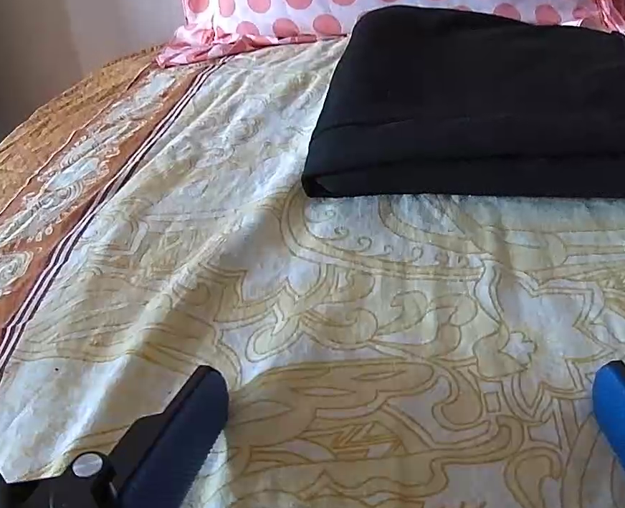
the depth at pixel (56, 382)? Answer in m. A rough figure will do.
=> ~0.13 m.
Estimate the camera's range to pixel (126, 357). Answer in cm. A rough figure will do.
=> ~13 cm.
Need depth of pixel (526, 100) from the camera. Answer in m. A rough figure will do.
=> ~0.20 m.
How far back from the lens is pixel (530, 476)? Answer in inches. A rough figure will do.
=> ~3 in.
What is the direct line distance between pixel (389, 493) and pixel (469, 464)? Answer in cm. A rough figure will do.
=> ~2 cm.
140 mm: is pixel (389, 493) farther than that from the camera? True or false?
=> False.
